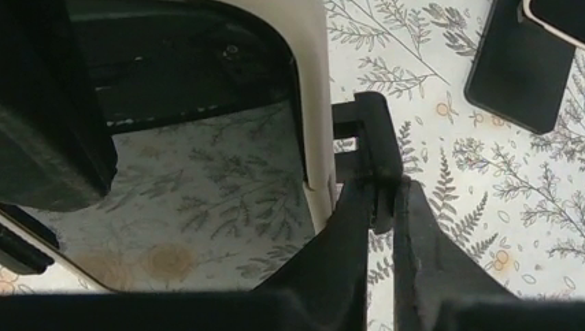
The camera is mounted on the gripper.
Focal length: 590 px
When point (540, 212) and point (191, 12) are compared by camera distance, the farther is point (540, 212).
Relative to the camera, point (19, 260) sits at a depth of 6 inches.
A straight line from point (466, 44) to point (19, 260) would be 13 inches long.
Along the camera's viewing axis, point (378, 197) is 5 inches out.
